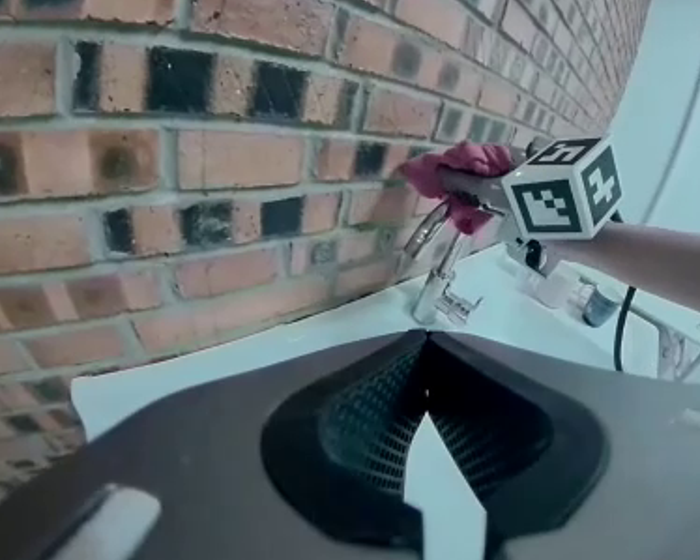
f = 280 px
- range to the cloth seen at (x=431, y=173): 11.9 in
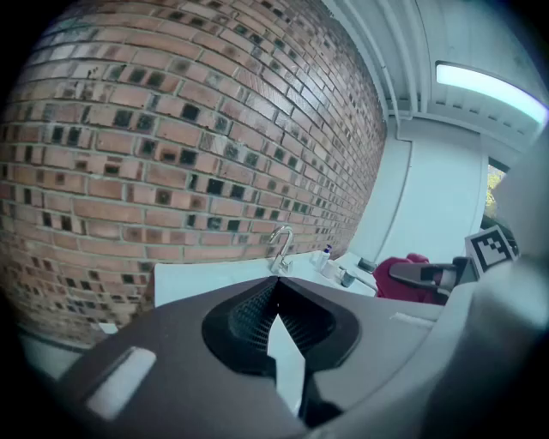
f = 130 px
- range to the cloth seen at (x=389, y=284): 5.8 in
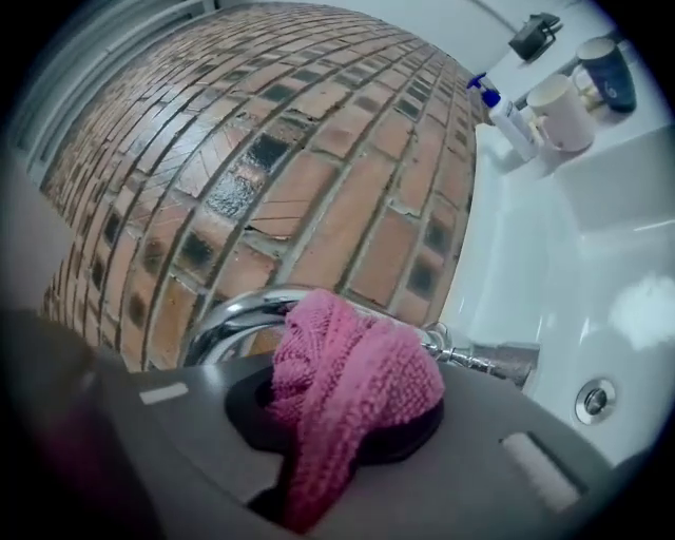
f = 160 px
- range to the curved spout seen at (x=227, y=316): 3.1 in
